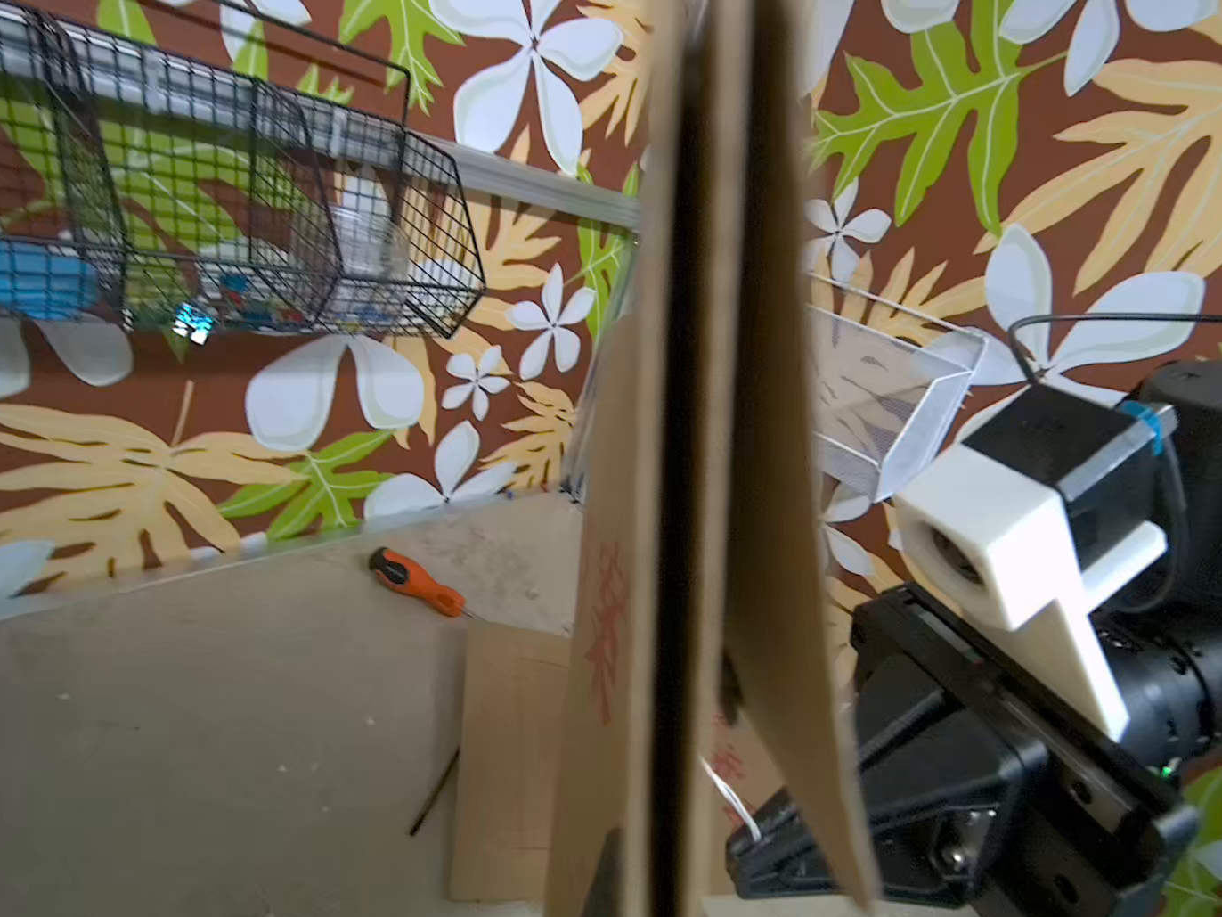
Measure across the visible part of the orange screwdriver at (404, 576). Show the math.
Physical span: about 11.2 cm
Edge pixels: (368, 558), (464, 606)
Apparent span = sqrt((464 - 368)^2 + (606 - 558)^2) = 107 px
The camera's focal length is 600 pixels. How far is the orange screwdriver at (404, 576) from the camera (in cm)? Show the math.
Depth = focal length * physical span / apparent span = 600 * 11.2 / 107 = 62.8 cm
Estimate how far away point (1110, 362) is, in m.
0.517
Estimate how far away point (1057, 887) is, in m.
0.167
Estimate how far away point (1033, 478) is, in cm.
13.0
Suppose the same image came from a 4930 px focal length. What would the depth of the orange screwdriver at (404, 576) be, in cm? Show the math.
Depth = focal length * physical span / apparent span = 4930 * 11.2 / 107 = 516.0 cm
